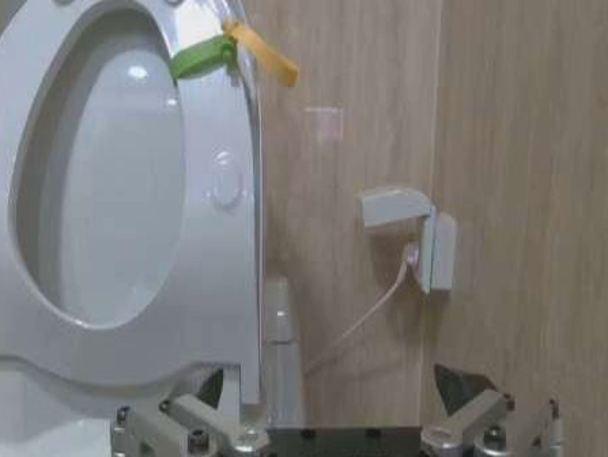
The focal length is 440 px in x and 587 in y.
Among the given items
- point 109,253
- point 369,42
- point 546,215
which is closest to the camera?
point 546,215

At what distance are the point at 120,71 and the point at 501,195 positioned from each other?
1.669 feet

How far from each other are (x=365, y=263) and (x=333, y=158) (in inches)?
6.52

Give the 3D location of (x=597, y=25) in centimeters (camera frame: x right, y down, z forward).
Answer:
(25.6, -13.3, 38.1)

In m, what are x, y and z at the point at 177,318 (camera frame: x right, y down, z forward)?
(-0.144, 0.077, 0.504)

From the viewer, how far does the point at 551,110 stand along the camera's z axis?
45.0 centimetres

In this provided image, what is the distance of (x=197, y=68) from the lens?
533mm

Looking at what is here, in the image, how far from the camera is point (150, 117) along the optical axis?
0.582 meters

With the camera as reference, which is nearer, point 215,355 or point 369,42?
point 215,355

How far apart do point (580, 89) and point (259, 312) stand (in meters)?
0.362

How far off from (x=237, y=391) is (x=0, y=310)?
0.279 meters

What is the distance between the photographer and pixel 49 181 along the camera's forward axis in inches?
21.95

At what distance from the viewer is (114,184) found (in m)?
0.579

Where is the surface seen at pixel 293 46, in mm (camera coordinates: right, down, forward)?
(-21, -258, 847)

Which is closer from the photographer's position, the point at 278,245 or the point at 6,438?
the point at 6,438

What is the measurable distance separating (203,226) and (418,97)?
20.41 inches

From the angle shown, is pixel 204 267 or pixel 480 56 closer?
pixel 204 267

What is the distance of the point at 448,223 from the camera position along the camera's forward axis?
0.730 m

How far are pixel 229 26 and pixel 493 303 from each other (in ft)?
1.398

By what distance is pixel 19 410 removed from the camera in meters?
0.542

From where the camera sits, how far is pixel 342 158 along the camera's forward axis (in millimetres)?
860

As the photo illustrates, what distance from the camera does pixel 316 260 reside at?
2.871 feet

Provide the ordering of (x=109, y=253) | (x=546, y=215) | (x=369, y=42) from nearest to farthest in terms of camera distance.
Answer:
(x=546, y=215) < (x=109, y=253) < (x=369, y=42)
